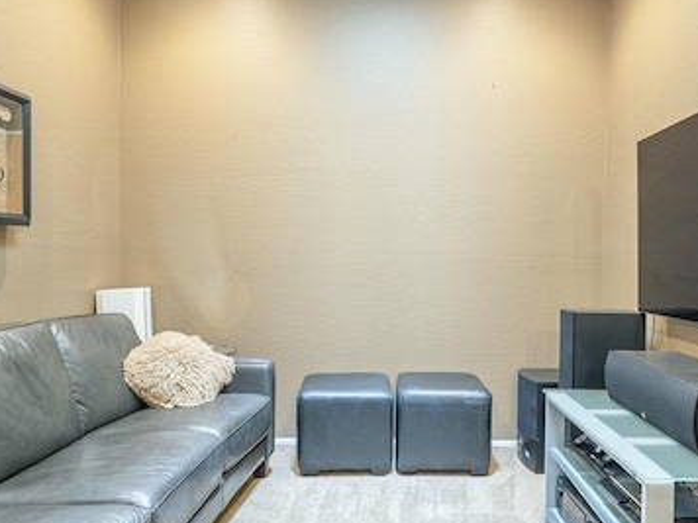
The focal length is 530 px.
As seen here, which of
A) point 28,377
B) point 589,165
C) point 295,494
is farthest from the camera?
point 589,165

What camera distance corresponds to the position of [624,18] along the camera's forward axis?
3.02 meters

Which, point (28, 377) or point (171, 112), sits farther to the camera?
point (171, 112)

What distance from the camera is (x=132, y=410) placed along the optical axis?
2670 millimetres

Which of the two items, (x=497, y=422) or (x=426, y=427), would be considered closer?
(x=426, y=427)

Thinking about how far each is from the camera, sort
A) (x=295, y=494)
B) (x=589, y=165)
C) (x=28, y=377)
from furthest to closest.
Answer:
(x=589, y=165) → (x=295, y=494) → (x=28, y=377)

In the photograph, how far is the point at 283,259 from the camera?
3.46m

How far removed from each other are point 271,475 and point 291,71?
244 centimetres

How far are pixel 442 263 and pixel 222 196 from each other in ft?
4.85

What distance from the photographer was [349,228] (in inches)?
135

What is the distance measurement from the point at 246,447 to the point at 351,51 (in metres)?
2.43

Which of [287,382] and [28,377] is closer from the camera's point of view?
[28,377]

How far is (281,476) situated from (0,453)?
1425 millimetres

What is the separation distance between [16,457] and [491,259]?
2590 mm

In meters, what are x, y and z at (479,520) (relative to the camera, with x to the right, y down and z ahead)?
(0.61, 1.19, 2.36)

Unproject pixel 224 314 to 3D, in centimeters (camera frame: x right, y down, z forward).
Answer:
(-78, 34, 350)

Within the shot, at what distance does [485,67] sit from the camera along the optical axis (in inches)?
131

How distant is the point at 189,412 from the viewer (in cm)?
255

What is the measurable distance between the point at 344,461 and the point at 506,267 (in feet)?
5.09

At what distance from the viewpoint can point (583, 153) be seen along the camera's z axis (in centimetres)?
329

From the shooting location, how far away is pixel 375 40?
338 centimetres

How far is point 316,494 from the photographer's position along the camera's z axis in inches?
106

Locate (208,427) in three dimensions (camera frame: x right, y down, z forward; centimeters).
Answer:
(-58, 71, 231)
